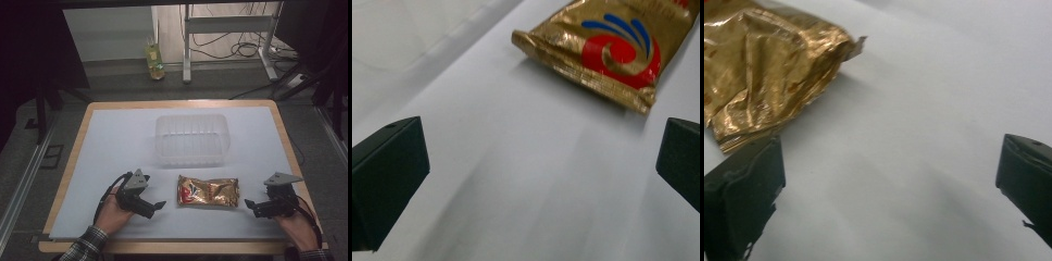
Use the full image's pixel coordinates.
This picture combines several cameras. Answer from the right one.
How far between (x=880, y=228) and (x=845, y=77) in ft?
0.303

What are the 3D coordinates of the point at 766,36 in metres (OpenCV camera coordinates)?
(-0.057, -0.048, 0.119)

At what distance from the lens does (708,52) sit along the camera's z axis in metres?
0.121

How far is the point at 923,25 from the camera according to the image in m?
0.173

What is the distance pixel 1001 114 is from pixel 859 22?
0.379 ft

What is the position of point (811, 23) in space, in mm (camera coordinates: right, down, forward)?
(-35, -55, 121)

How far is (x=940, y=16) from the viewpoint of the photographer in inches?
6.98

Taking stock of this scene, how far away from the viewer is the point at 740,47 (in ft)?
0.392

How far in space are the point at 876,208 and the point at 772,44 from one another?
98 millimetres

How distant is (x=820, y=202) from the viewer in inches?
4.65

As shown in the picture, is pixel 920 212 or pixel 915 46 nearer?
pixel 920 212

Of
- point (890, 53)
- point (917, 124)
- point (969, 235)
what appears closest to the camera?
point (969, 235)

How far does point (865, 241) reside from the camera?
0.364ft

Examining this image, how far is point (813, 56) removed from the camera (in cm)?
11.6

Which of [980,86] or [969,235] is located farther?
[980,86]

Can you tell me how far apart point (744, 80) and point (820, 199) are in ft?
0.231

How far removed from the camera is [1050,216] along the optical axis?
0.226 ft
